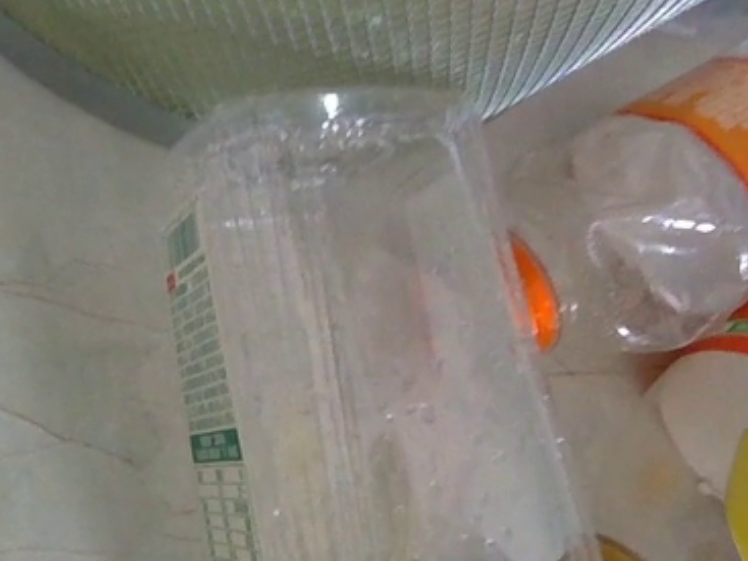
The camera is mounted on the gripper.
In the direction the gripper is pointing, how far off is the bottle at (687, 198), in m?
0.090 meters.

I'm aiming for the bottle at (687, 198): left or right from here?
Right.

